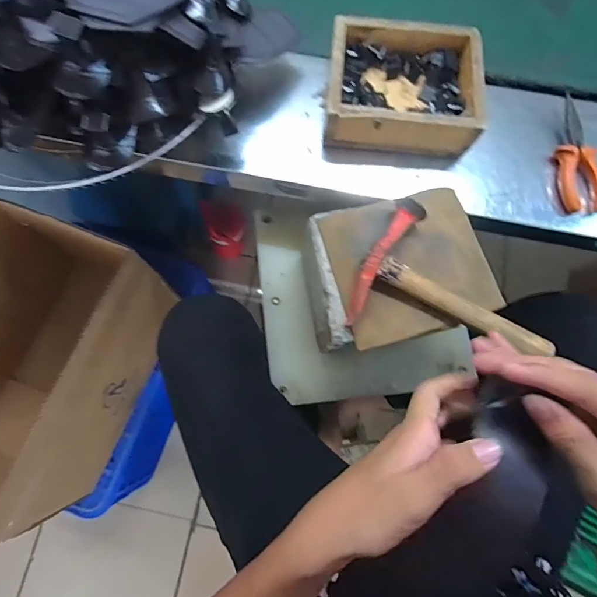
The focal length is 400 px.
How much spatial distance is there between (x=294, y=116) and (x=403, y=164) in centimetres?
15.8

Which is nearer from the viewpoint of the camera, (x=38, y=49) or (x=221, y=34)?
(x=38, y=49)

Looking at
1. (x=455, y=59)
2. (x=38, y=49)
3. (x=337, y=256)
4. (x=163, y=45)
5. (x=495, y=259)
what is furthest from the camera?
(x=495, y=259)

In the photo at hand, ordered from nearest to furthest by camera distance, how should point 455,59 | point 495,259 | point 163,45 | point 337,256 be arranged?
point 163,45 < point 337,256 < point 455,59 < point 495,259

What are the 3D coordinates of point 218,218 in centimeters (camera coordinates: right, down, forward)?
(-22.6, -22.5, 110.9)

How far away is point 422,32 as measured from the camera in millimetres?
485

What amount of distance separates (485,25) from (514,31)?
46mm

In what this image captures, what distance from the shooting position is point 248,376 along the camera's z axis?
0.493 metres

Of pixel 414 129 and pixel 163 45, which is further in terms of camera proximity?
pixel 414 129

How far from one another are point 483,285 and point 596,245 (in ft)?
0.574

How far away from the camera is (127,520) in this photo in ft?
4.116

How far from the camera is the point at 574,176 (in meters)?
0.500

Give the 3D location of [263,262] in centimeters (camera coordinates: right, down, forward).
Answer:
(-5.3, -5.4, 58.9)

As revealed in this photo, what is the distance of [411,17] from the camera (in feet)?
2.229

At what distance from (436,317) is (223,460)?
0.926ft

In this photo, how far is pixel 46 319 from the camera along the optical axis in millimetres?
889

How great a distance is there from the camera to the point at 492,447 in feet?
0.835

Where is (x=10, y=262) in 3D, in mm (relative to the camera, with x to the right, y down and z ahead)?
(-557, -70, 741)

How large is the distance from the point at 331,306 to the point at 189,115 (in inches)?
10.43

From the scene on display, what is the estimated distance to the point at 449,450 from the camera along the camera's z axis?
25.5 cm

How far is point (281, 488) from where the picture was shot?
455 mm

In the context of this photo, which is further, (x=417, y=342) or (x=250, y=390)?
(x=417, y=342)

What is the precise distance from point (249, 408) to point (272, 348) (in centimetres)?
11.4
